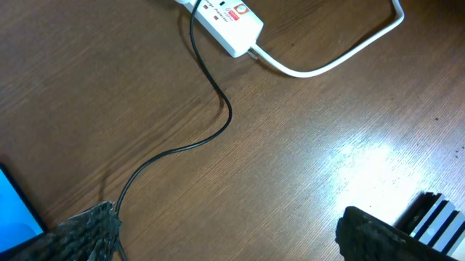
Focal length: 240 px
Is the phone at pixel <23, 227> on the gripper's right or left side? I'm going with left.
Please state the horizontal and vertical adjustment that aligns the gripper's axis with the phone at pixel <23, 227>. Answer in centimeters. It's 25.8 cm left and 16.0 cm down in the gripper's frame.
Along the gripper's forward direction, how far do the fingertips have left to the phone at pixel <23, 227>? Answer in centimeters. Estimated 14.1 cm.
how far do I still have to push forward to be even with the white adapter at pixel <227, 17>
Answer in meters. That'd be 0.303 m.
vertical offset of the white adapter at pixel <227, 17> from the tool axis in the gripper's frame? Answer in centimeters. Go 7.9 cm up.
